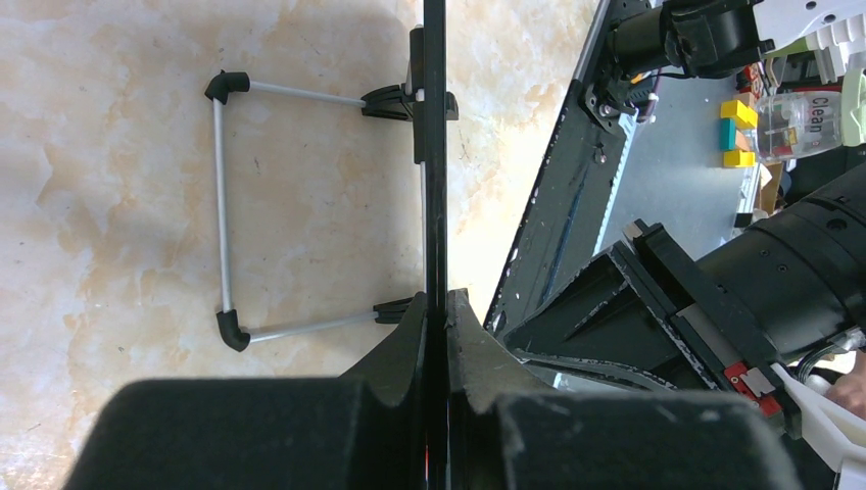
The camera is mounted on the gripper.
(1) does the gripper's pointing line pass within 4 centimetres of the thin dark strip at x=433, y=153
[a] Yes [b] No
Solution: [b]
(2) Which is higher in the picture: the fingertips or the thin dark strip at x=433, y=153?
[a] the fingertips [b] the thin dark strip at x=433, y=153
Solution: [b]
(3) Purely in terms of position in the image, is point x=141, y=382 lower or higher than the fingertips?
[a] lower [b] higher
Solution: [a]
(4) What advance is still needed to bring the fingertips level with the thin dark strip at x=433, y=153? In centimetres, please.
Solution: 0.9 centimetres
